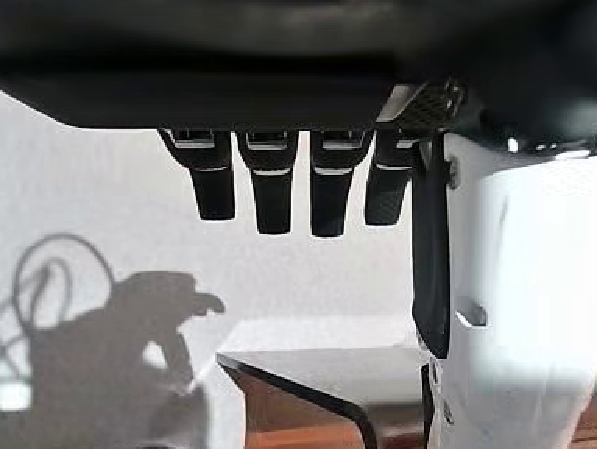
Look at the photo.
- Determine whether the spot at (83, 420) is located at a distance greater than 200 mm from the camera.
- Yep.
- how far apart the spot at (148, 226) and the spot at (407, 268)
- 374 mm.
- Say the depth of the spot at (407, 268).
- 747 mm.
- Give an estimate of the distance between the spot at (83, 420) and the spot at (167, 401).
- 87 mm.
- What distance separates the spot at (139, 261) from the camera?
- 599 mm.
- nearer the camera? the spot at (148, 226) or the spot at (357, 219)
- The spot at (148, 226).
